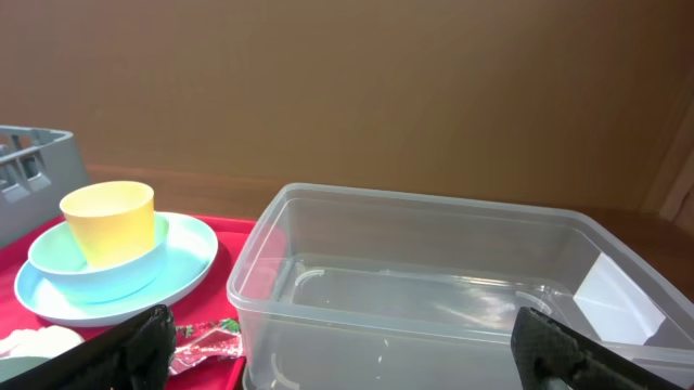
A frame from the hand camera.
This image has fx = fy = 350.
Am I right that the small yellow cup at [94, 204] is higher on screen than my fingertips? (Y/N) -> Y
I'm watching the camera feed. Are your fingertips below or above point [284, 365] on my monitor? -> above
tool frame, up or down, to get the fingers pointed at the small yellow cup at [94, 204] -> down
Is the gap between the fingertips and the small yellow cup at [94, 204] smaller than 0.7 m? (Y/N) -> Y
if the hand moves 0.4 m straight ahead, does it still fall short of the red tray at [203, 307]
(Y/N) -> N
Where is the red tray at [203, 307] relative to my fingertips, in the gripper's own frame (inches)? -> left 5.4 in, down 6.6 in and forward 7.4 in
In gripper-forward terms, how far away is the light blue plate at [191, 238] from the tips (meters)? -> 0.288 m
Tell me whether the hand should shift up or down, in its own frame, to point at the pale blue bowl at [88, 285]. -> down
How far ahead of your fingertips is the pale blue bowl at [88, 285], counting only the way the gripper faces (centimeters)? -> 16.7 cm
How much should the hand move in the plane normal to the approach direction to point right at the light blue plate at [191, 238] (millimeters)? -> left 185 mm and down 154 mm
